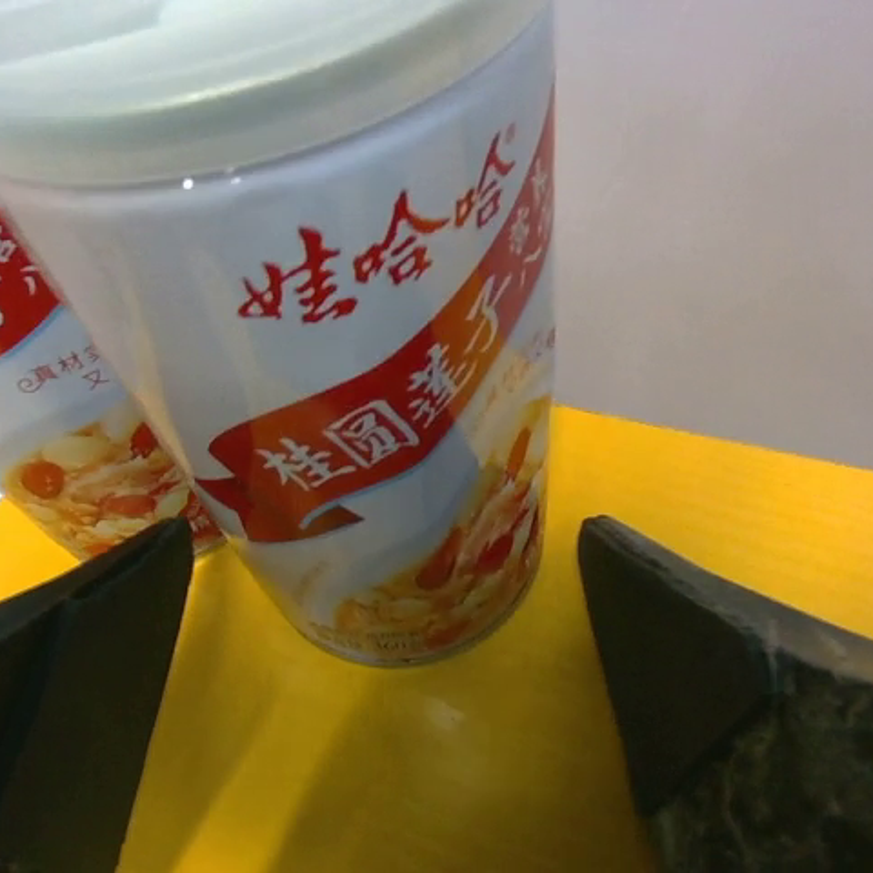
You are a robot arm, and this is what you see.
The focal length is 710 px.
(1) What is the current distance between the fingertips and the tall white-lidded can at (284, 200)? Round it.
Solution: Roughly 10 centimeters.
